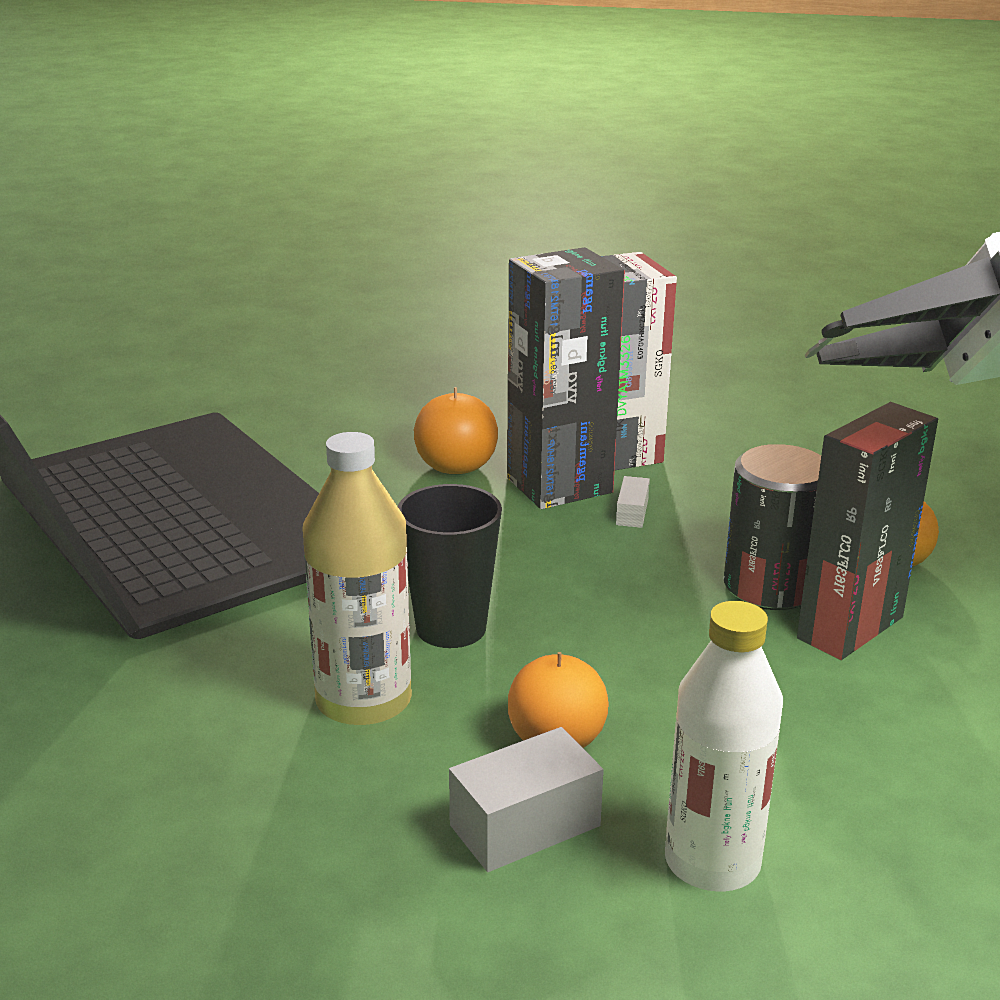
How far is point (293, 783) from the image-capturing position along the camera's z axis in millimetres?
849

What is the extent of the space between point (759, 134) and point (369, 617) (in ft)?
5.889

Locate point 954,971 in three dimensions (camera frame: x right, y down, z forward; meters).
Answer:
(0.244, 0.254, 0.718)

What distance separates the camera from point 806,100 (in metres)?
2.660

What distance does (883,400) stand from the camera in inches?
54.21

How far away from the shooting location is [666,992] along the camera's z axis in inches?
27.72

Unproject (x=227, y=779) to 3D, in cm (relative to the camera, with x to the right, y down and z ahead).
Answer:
(-17.4, 17.8, 85.2)

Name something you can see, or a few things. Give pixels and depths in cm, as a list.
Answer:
- cup (451, 561): 93.6 cm
- can (771, 525): 99.1 cm

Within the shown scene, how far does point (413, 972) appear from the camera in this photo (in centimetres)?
71.5

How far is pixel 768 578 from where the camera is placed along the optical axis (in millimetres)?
1012

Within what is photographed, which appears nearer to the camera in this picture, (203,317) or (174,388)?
(174,388)

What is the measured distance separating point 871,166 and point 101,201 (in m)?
1.235

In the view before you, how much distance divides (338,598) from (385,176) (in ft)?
4.628

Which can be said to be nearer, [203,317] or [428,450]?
[428,450]

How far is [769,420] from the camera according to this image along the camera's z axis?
1333 millimetres

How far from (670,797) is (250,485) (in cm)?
55.0

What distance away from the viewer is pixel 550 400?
112.0cm
